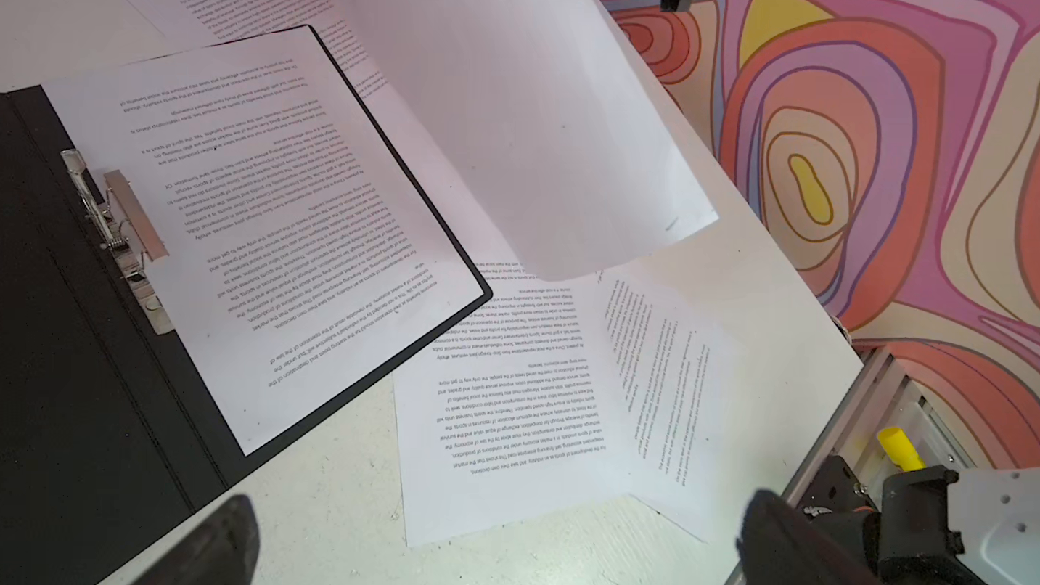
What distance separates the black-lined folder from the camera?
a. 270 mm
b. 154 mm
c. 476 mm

a.

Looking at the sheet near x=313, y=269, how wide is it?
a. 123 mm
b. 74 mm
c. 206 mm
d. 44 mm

c.

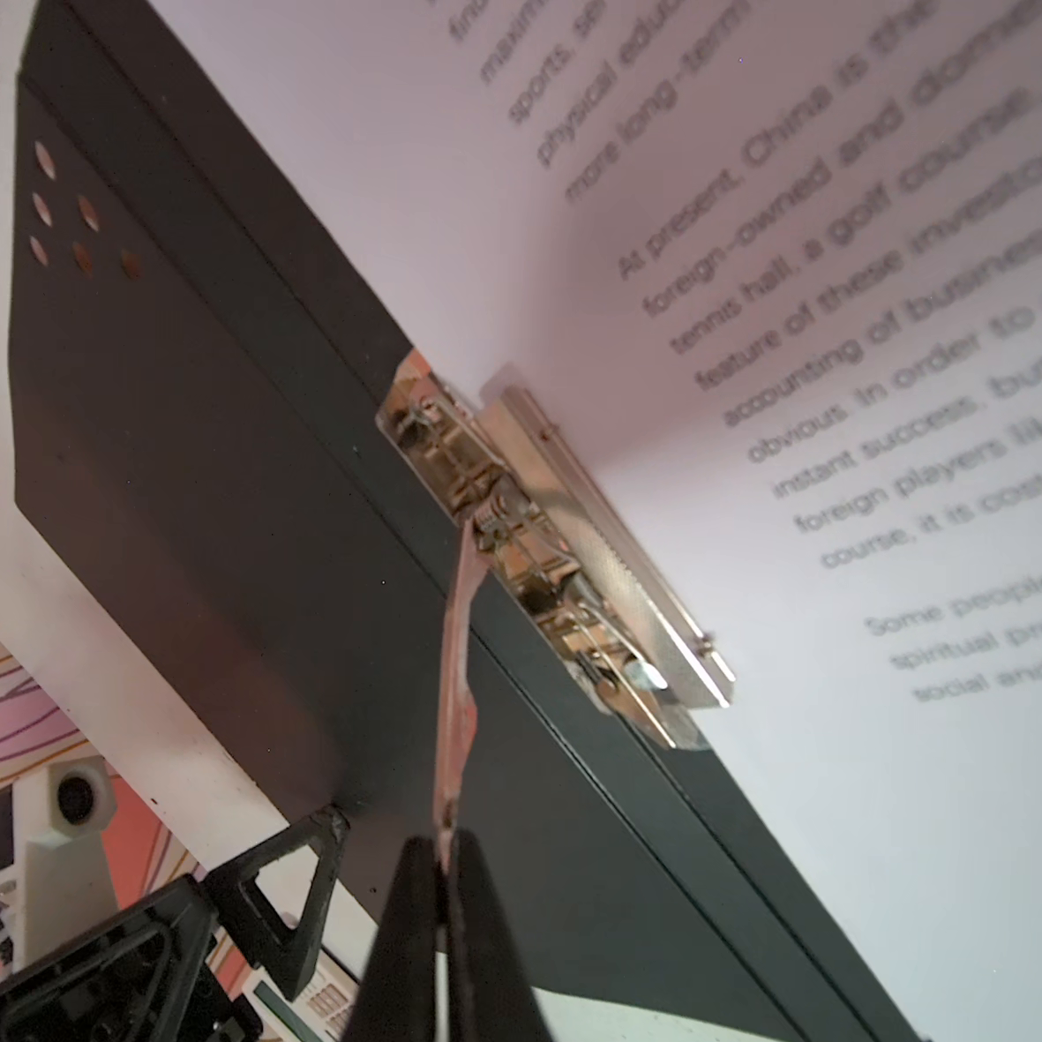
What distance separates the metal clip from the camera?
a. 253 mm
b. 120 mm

b.

